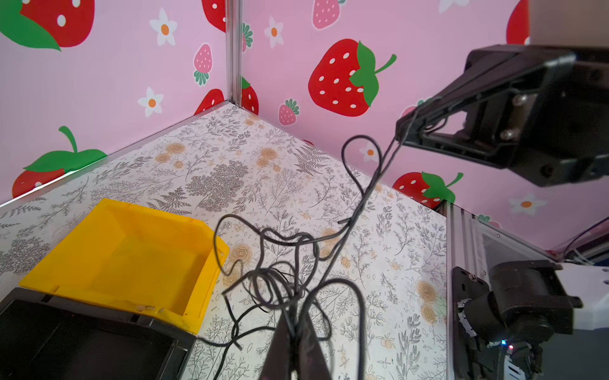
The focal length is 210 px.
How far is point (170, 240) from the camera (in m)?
0.339
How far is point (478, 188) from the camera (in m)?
0.542
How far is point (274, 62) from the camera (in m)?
0.610
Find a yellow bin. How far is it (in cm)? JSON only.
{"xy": [134, 262], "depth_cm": 32.8}
